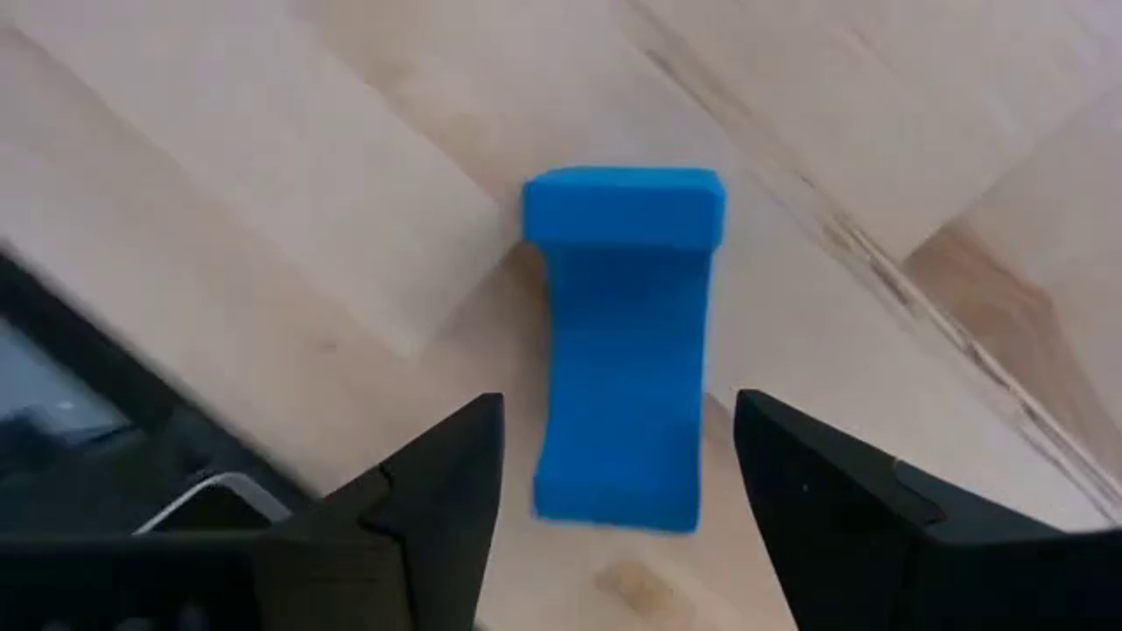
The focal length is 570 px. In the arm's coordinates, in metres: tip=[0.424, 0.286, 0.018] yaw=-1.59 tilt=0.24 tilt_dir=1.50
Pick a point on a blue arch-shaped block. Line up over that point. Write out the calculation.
Blue arch-shaped block: pixel (623, 344)
Going straight down, the gripper lands at: (627, 414)
Gap right in the picture ≈ -0.002 m
Gap up in the picture ≈ 0.014 m
Picture right, in the arm's axes = (cos(yaw), sin(yaw)) = (cos(-1.59), sin(-1.59)) = (-0.019, -1.000)
Picture up, in the arm's axes = (-sin(yaw), cos(yaw)) = (1.000, -0.019)
Move = gap right × picture right + gap up × picture up = -0.002 × (-0.019, -1.000) + 0.014 × (1.000, -0.019) = (0.014, 0.002) m
Goal = tip + move = (0.424, 0.286) + (0.014, 0.002) = (0.438, 0.288) m
Length of the move = √(0.014² + 0.002²) = 0.014 m
Lined up to begin with (within 0.02 m)? 0.014 < 0.02, so yes
